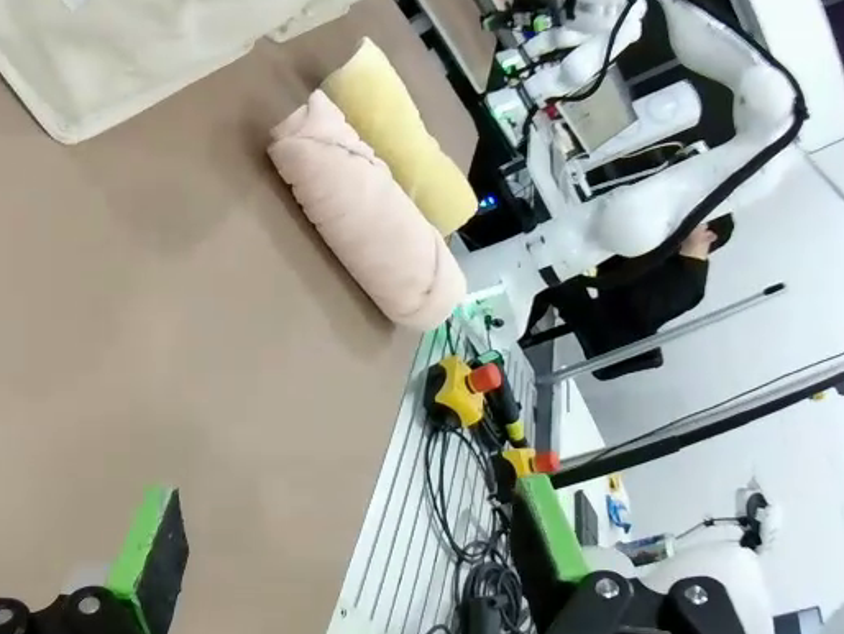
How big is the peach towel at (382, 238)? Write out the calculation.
Real size ≈ 20.7 cm
Edges: (289, 118), (445, 319)
Apparent size = sqrt((445 - 289)^2 + (319 - 118)^2) = 254 px
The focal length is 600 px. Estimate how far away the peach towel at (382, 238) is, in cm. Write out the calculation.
Distance = focal length * real size / apparent size = 600 * 20.7 / 254 = 48.9 cm
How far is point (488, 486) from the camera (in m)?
0.91
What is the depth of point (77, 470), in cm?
25.3
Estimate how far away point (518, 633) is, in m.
0.77
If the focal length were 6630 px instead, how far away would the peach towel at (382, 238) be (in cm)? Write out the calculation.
Distance = focal length * real size / apparent size = 6630 * 20.7 / 254 = 540.3 cm
